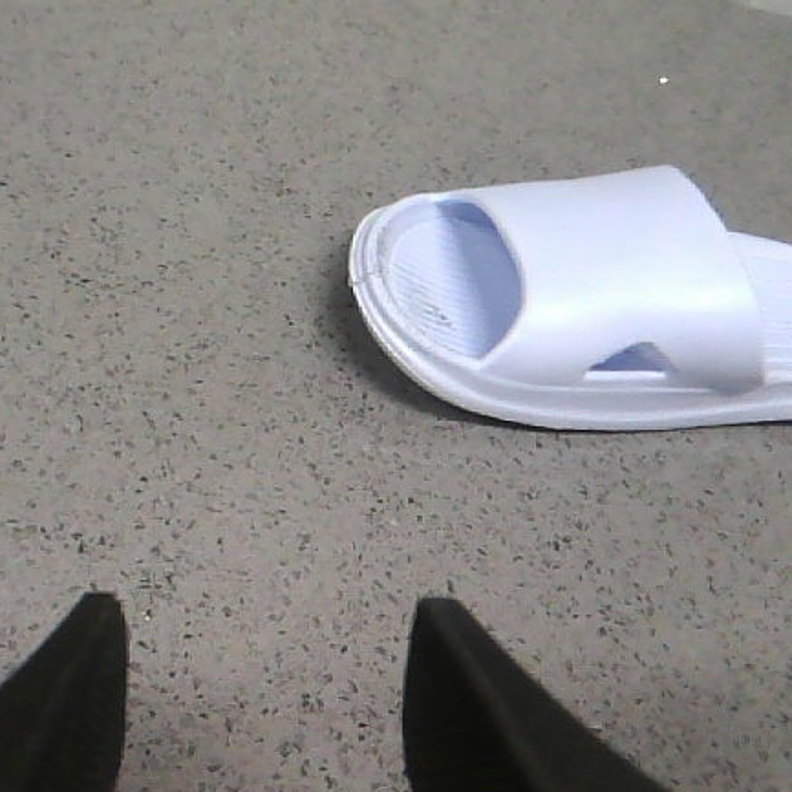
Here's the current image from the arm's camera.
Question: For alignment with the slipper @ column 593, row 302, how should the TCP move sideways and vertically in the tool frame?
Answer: Right by 101 mm, up by 3 mm

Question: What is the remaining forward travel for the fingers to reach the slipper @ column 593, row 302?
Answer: About 175 mm

